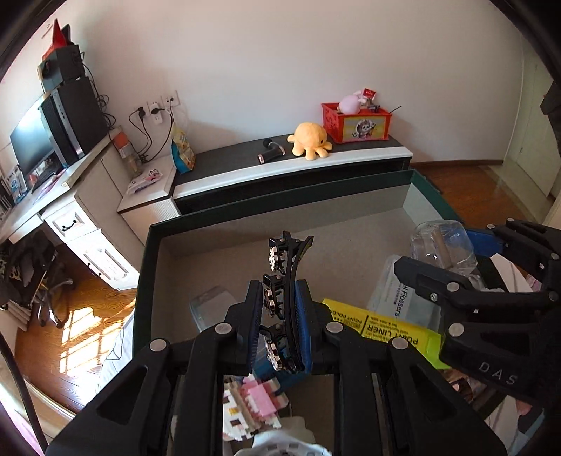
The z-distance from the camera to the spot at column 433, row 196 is 176 mm.
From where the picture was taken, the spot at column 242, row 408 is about 93 mm away.
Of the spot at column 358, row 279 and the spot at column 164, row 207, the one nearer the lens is the spot at column 358, row 279.
